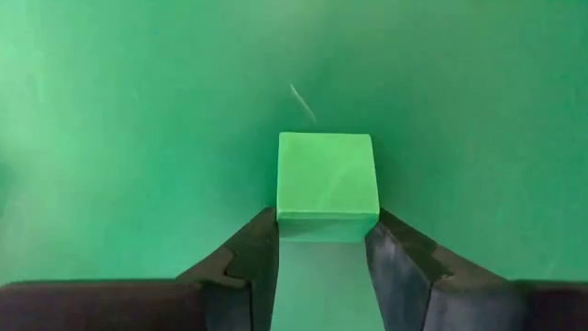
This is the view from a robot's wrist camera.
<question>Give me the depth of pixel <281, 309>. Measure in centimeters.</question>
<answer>13.4 cm</answer>
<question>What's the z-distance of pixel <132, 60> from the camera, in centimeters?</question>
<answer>10.1 cm</answer>
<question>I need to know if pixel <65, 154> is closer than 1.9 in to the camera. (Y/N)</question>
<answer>N</answer>
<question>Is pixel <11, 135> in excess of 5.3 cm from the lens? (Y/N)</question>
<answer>Y</answer>
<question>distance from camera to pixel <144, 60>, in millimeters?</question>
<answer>101 mm</answer>
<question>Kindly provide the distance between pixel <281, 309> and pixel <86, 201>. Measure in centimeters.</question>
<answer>9.3 cm</answer>
